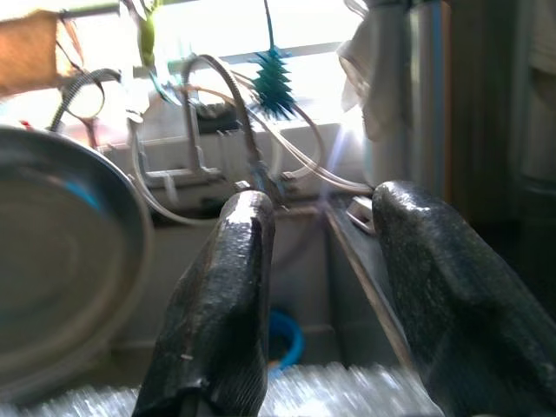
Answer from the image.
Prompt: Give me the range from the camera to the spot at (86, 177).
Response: The camera is 27.5cm from the spot at (86, 177).

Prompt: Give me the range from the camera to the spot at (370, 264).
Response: The camera is 32.3cm from the spot at (370, 264).

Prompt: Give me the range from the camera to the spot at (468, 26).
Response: The camera is 32.2cm from the spot at (468, 26).

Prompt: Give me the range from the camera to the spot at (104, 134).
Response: The camera is 63.2cm from the spot at (104, 134).

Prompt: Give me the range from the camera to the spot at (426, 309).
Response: The camera is 6.5cm from the spot at (426, 309).

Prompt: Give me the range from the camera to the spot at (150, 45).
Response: The camera is 51.5cm from the spot at (150, 45).

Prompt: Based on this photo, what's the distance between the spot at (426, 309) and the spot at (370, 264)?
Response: Close to 26.7cm.

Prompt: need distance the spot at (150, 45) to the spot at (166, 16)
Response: Roughly 8.2cm.

